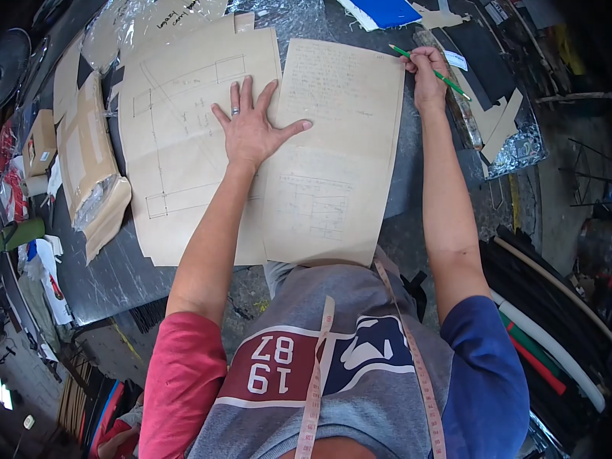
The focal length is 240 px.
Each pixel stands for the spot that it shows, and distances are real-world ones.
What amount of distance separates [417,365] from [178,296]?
28.5 centimetres

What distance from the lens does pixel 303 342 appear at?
0.254 metres

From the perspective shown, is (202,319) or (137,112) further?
(137,112)

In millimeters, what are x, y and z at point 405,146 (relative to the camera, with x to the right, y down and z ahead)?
(187, -157, 395)

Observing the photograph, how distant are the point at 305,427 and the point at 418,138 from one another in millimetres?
469

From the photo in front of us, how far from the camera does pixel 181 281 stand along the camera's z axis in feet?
0.840

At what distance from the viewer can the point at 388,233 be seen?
130.6 cm

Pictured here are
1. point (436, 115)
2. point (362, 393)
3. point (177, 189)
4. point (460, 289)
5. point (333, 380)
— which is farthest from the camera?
point (177, 189)

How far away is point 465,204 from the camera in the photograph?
11.60 inches

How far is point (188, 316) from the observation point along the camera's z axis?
0.235 m

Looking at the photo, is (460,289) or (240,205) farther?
(240,205)

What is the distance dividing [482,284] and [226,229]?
354 millimetres

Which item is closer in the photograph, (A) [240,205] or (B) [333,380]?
(B) [333,380]

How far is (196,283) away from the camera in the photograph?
258 millimetres

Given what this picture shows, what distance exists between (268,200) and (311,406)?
35.6cm

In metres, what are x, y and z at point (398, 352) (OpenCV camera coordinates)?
(0.096, 0.125, 0.205)

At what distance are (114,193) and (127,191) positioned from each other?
0.066 metres

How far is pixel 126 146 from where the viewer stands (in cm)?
41.3

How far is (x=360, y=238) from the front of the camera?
44.2 cm

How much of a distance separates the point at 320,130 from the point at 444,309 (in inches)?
13.85

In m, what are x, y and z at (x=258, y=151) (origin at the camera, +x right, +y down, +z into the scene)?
(-0.081, -0.134, 0.383)

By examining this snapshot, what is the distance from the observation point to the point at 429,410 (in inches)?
5.59

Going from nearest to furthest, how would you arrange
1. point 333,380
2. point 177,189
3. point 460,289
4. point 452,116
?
point 333,380 → point 460,289 → point 452,116 → point 177,189
